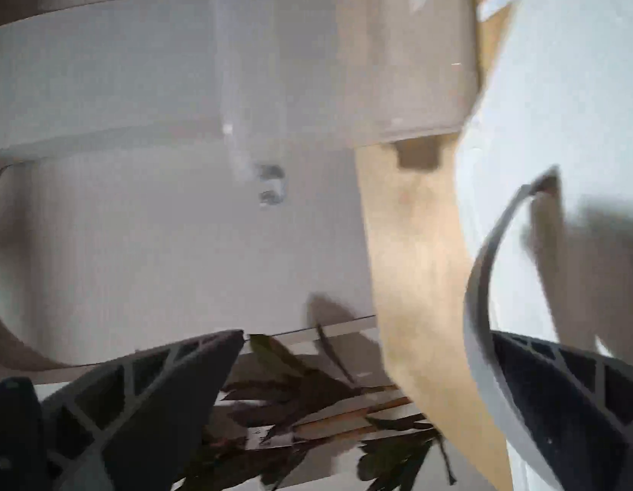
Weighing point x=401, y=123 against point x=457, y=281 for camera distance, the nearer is point x=401, y=123.
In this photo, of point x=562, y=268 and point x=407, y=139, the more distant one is point x=407, y=139.
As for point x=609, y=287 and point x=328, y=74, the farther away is point x=328, y=74.
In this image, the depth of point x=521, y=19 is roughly 17.4 centimeters.
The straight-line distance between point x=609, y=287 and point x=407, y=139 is 24.9 centimeters.
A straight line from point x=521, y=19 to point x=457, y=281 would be 19.8 centimeters long.
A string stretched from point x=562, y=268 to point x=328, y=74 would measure 16.7 centimeters.
